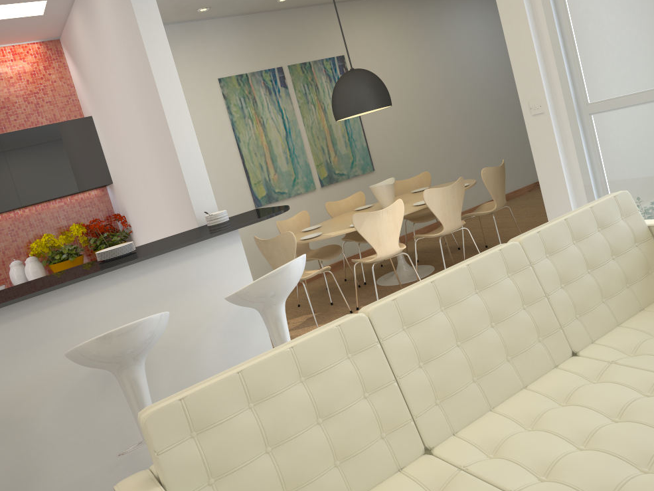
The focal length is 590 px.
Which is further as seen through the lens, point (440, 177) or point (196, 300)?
point (440, 177)

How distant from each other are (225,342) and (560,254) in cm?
178

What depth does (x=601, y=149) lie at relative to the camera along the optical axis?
4464 millimetres

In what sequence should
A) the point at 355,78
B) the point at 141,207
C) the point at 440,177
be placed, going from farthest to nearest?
the point at 440,177 → the point at 355,78 → the point at 141,207

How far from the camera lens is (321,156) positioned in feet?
23.3

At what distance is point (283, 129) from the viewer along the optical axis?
683 centimetres

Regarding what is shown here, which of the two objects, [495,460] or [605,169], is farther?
[605,169]

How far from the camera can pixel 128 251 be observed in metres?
3.28

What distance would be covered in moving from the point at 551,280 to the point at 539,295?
0.10 m

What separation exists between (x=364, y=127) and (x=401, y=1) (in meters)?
1.88

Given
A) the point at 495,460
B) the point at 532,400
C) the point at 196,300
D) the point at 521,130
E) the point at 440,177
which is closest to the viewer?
the point at 495,460

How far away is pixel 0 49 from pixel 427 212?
15.3ft

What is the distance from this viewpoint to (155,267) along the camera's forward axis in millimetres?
3042

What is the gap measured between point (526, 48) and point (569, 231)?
8.41 ft

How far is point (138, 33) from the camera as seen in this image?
143 inches

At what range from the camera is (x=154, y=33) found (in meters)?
3.64

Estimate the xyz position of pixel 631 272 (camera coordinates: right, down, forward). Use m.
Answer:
(1.35, 0.12, 2.60)

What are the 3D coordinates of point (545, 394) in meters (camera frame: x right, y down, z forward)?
(0.78, 0.53, 2.12)

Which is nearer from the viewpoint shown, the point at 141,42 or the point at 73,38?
the point at 141,42

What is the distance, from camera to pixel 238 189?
21.6ft

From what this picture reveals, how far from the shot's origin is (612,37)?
4101 mm

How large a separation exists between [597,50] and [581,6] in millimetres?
341

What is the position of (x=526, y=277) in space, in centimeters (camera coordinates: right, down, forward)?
(79, 13, 234)
